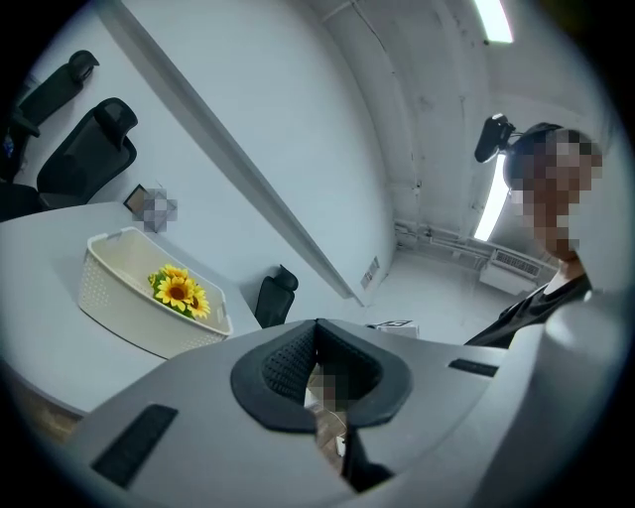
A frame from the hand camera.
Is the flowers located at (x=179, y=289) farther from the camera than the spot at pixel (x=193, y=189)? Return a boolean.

False

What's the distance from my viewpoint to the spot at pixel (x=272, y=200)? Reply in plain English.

The range from the camera to the spot at pixel (x=272, y=200) is 110.2cm.

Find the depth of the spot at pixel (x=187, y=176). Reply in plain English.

The distance between the lens and the spot at pixel (x=187, y=176) is 67.0cm.

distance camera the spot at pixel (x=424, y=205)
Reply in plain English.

In camera coordinates, the spot at pixel (x=424, y=205) has a depth of 195.4cm.

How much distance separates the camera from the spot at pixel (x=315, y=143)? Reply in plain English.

In this image, the depth of the spot at pixel (x=315, y=143) is roughly 102.9cm.

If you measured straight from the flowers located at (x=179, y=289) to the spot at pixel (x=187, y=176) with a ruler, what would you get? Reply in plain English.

The distance of the flowers located at (x=179, y=289) from the spot at pixel (x=187, y=176) is about 82.1cm.

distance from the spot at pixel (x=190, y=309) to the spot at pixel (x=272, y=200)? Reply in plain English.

The direct distance between the spot at pixel (x=190, y=309) and the spot at pixel (x=272, y=200) works out to 99.5cm.

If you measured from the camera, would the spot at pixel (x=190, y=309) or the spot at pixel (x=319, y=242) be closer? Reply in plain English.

Of the two, the spot at pixel (x=190, y=309) and the spot at pixel (x=319, y=242), the one nearest the camera is the spot at pixel (x=190, y=309).

